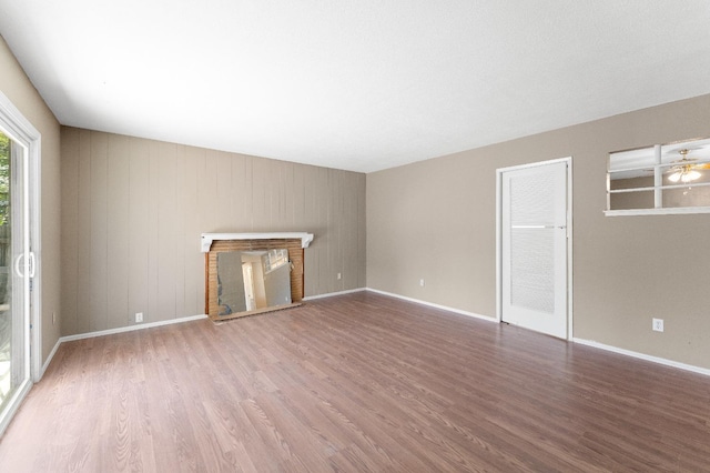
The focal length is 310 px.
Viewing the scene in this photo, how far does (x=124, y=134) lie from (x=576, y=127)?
17.4 ft

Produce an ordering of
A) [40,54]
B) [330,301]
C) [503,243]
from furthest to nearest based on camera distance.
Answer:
1. [330,301]
2. [503,243]
3. [40,54]

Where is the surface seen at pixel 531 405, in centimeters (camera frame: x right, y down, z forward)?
(126, 120, 217)

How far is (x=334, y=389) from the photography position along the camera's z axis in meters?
2.40

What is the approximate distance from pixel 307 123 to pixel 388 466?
3.15 metres

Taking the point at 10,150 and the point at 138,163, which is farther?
the point at 138,163

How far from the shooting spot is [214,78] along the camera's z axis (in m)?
2.40

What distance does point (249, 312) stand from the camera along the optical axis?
4469 mm

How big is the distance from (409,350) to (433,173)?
2.95 m

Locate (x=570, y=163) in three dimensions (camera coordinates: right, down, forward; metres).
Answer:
(2.44, -0.82, 3.45)

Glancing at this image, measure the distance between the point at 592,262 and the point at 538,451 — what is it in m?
2.39

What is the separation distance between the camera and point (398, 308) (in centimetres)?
488

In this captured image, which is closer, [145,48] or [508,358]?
[145,48]

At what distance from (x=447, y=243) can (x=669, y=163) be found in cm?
255

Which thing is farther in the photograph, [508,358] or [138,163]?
[138,163]

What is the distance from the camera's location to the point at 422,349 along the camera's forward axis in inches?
126

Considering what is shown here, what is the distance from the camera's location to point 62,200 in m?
3.40

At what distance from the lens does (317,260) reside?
5590mm

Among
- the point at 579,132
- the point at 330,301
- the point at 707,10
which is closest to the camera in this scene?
the point at 707,10

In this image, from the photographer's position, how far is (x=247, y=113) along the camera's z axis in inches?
123

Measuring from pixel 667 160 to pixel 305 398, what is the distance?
12.9 ft

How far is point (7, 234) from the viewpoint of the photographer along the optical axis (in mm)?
2139

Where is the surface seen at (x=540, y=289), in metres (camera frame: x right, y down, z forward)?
(2.27, 0.65, 3.74)
